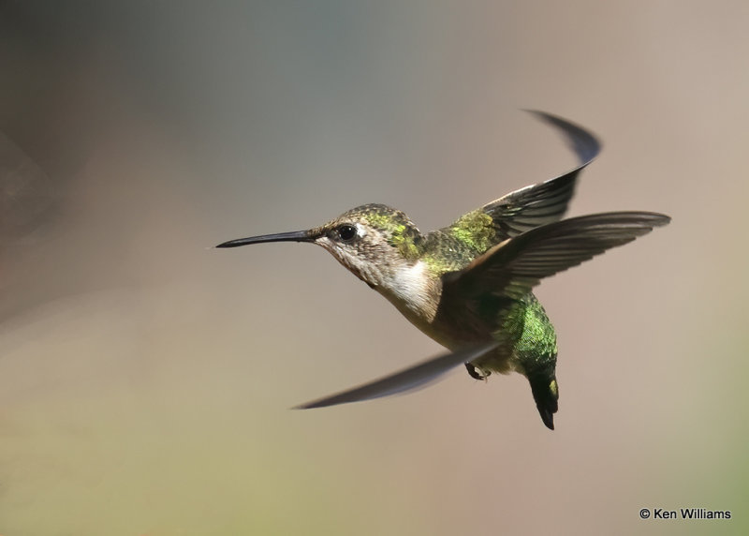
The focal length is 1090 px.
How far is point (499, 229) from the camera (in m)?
0.226
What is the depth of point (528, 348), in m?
0.211
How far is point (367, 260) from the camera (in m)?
0.186
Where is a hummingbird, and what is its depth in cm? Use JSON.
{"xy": [475, 275], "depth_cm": 18.4}
